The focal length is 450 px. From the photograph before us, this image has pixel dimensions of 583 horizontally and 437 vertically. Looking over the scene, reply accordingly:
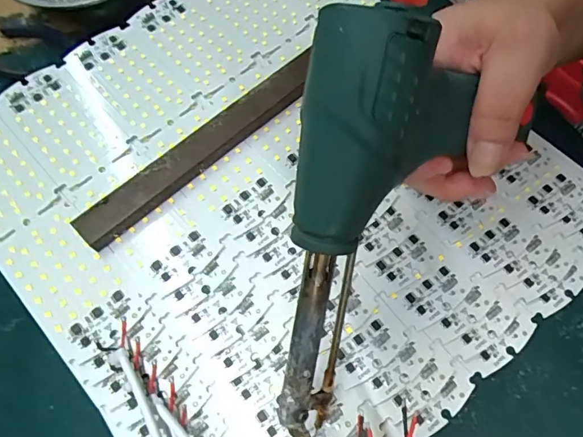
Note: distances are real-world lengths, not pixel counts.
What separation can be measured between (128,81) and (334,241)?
211 millimetres

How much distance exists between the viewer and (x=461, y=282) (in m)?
0.248

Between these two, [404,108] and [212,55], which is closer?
[404,108]

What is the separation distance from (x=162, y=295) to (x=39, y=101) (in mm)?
156

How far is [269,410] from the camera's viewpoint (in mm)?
228

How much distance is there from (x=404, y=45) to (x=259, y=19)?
8.20 inches

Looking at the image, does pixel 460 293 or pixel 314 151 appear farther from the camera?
pixel 460 293

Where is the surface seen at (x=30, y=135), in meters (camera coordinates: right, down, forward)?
(-0.160, -0.051, 0.295)

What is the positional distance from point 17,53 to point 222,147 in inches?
9.14

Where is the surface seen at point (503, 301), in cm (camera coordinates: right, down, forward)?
(11.9, 4.7, 24.4)

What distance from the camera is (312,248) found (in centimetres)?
17.0

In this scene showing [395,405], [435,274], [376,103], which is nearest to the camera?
[376,103]

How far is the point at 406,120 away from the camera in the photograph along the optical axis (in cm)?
15.6

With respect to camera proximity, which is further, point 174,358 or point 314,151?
point 174,358

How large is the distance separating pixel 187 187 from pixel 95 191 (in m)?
0.053

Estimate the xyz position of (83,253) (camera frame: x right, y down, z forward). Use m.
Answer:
(-0.114, 0.020, 0.259)

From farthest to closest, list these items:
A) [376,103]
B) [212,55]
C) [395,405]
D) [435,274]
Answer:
[212,55]
[435,274]
[395,405]
[376,103]

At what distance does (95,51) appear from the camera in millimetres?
320

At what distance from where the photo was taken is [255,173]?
27.5 centimetres

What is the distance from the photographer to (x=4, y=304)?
0.284 m

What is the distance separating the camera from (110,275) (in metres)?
0.253

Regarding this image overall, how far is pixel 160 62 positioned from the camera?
31.4 cm

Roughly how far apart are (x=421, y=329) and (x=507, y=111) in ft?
0.397
